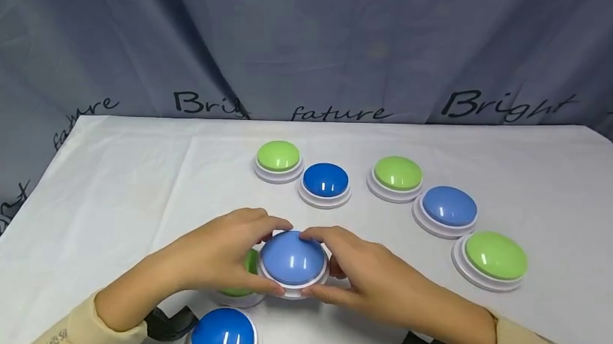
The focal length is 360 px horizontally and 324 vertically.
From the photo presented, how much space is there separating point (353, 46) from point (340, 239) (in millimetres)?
360

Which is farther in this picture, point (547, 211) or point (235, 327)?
point (547, 211)

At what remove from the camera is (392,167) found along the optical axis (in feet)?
1.99

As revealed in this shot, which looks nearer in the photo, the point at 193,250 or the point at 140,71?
the point at 193,250

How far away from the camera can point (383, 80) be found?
0.64 meters

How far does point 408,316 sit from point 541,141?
0.52 meters

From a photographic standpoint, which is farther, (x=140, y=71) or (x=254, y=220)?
(x=140, y=71)

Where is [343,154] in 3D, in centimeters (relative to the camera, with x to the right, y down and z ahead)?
(6.6, -3.5, 65.4)

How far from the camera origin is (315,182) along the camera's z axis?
593 millimetres

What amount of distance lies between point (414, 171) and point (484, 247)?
0.16 m

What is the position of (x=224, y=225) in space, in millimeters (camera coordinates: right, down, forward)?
(-87, 63, 372)

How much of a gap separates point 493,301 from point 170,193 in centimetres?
49.0

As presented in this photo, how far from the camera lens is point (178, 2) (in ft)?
1.58

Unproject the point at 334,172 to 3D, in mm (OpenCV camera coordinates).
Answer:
(44, 0, 586)

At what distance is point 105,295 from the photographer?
329 mm

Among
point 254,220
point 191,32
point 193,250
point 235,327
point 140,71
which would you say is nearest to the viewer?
point 193,250

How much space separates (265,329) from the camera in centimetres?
45.1

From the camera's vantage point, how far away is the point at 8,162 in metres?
0.51

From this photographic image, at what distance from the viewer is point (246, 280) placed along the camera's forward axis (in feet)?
1.25

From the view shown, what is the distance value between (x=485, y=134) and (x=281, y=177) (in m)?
0.40

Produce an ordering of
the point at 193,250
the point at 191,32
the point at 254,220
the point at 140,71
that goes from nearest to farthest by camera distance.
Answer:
the point at 193,250 < the point at 254,220 < the point at 191,32 < the point at 140,71

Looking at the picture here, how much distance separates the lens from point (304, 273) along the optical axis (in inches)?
16.38

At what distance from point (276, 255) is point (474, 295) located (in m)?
0.27
